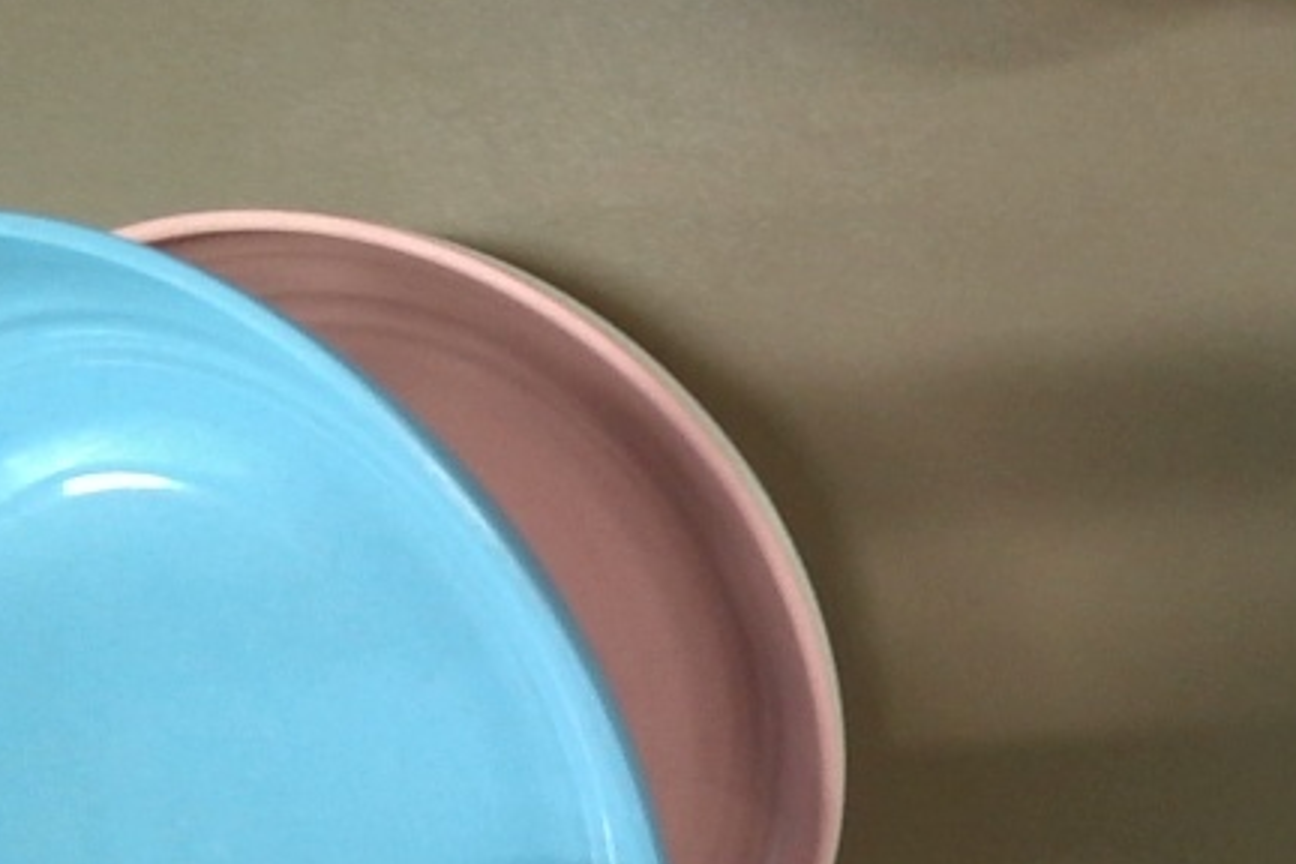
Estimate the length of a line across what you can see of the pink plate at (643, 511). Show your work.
Actual size ≈ 14.4 cm
Opposite edges: (329, 216), (835, 852)
Apparent size = sqrt((835 - 329)^2 + (852 - 216)^2) = 813 px
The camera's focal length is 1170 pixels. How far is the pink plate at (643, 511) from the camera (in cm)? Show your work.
Distance from the camera = focal length * actual size / apparent size = 1170 * 14.4 / 813 = 20.7 cm
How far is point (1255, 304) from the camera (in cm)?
20.7
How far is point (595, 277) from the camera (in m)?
0.223
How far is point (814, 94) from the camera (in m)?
0.209
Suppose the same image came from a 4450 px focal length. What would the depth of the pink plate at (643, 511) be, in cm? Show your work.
Distance from the camera = focal length * actual size / apparent size = 4450 * 14.4 / 813 = 78.8 cm
